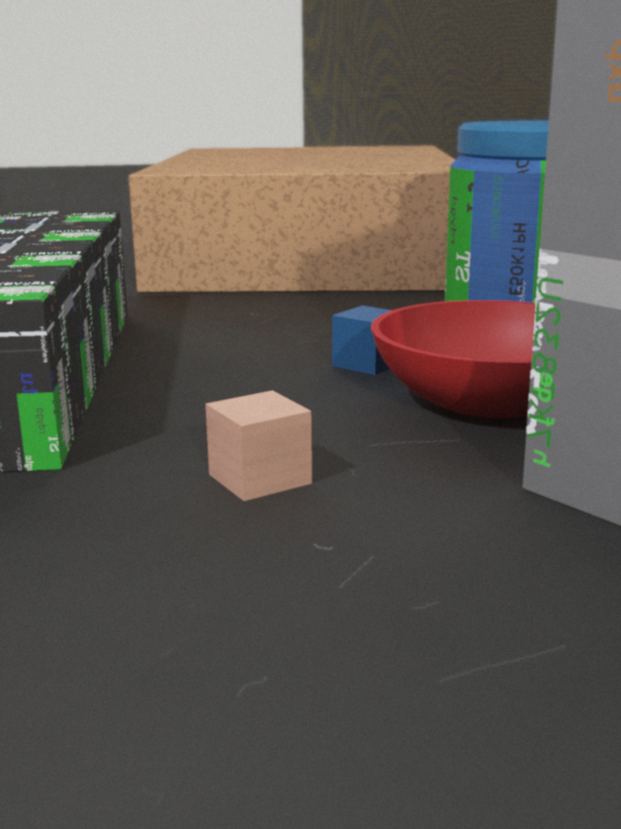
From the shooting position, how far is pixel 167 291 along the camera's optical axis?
0.583m

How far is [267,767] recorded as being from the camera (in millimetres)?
178

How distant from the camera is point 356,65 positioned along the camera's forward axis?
5255 millimetres

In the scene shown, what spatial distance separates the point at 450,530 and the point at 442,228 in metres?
0.331

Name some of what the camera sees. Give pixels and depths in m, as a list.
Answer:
- cube (356, 341): 0.417 m
- bowl (466, 339): 0.411 m

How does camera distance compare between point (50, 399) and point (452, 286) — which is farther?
point (452, 286)

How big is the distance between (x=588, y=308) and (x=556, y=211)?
29mm

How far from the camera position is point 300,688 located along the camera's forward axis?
0.659 ft

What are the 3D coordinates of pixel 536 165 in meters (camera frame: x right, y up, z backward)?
(0.104, 0.114, -0.427)

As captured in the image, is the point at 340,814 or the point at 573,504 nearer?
the point at 340,814

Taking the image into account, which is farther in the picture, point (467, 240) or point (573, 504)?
point (467, 240)

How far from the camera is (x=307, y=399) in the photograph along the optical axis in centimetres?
38.5

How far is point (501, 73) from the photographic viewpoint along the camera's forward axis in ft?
14.596

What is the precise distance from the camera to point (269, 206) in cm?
56.3

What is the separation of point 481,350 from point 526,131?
105 mm

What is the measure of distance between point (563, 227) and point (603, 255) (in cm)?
1.5

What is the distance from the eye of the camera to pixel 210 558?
257 millimetres

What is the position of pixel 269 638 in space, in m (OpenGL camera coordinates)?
(-0.010, -0.053, -0.219)
